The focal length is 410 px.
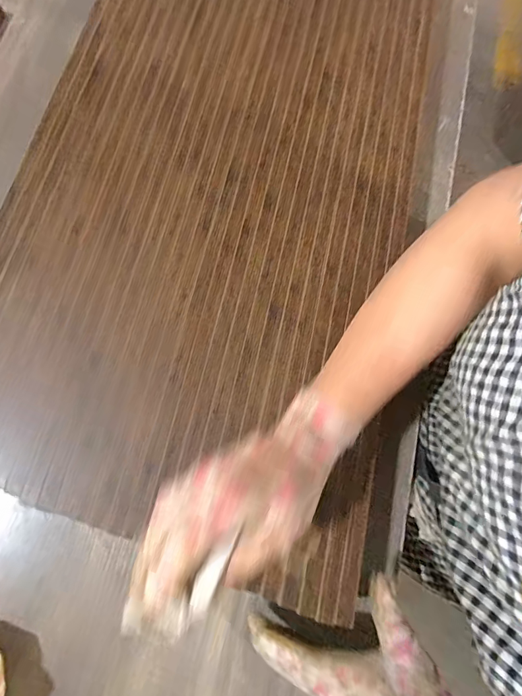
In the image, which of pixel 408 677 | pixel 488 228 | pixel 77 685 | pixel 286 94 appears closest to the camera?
pixel 488 228

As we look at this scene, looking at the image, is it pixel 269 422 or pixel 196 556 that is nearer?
pixel 196 556

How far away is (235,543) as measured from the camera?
26.0 cm

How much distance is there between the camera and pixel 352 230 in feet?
1.403

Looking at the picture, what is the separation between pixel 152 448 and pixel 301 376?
0.495ft

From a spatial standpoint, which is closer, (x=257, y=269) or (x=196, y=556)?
(x=196, y=556)

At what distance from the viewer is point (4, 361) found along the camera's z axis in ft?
1.239

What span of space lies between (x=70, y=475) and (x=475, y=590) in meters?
0.327

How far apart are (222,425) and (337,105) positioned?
0.381 m

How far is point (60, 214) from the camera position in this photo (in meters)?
0.401

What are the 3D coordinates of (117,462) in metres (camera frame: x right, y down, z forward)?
(-0.130, 0.100, 0.361)

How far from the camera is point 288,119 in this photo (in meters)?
0.449

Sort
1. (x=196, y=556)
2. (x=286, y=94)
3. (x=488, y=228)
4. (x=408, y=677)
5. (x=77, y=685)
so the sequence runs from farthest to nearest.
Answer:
(x=286, y=94), (x=77, y=685), (x=408, y=677), (x=488, y=228), (x=196, y=556)

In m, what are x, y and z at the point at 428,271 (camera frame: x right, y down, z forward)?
(0.125, -0.060, 0.310)

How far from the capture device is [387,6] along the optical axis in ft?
1.632

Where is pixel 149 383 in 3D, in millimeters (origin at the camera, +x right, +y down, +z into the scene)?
(-108, 32, 382)

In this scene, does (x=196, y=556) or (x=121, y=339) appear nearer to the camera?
(x=196, y=556)

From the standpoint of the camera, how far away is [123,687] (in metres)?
0.381

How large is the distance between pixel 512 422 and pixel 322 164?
32.7cm

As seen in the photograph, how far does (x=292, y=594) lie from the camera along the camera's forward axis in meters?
0.345

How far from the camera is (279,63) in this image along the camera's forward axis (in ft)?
1.539

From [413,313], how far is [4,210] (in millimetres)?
416

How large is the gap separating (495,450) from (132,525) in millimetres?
276
